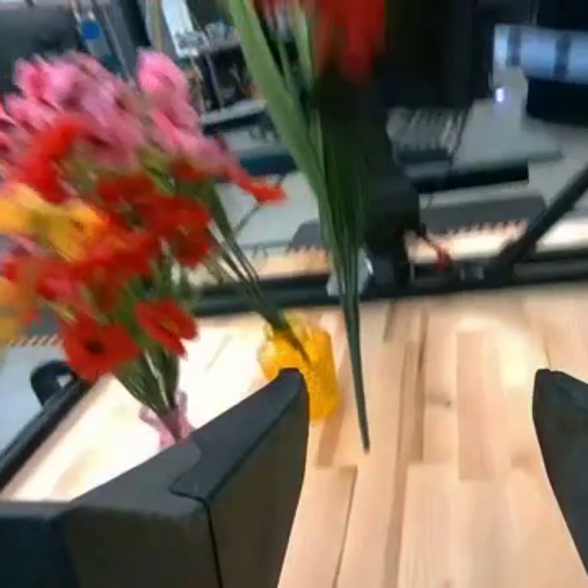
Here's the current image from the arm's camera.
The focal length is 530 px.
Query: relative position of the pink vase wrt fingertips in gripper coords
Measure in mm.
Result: left 168, down 177 and forward 252
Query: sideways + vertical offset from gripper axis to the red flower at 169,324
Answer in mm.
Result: left 121 and down 54
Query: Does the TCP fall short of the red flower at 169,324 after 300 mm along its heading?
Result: no
